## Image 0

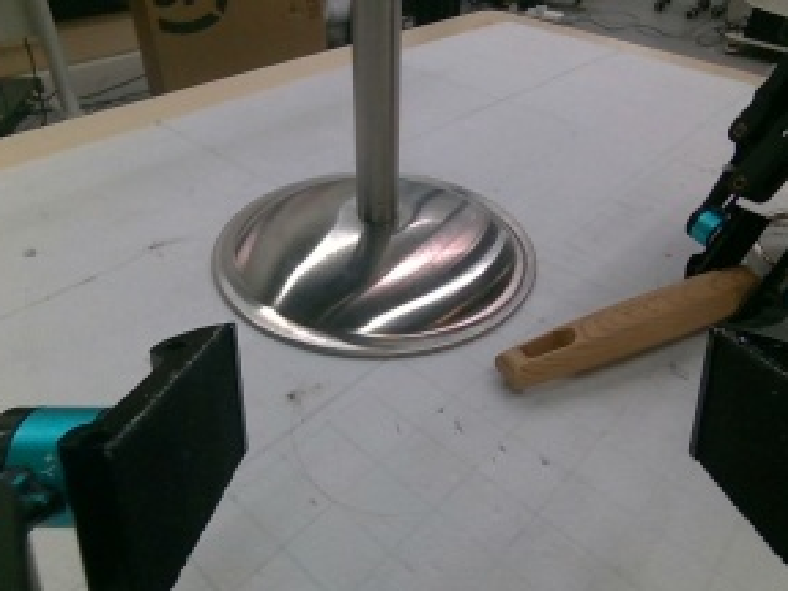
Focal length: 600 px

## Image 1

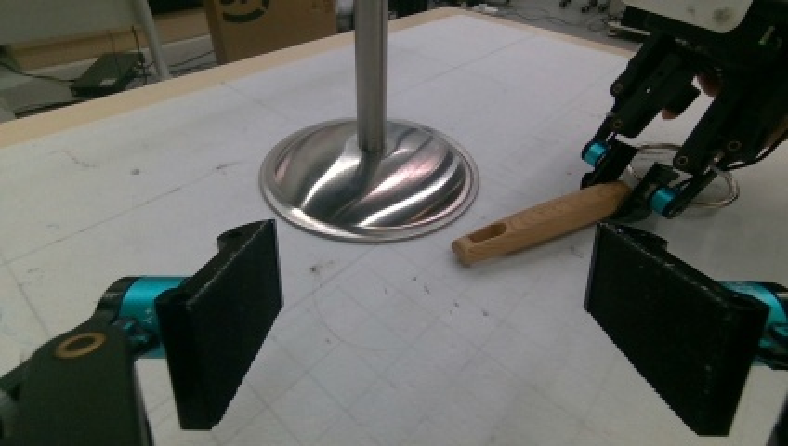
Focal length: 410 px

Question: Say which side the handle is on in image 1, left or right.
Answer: right

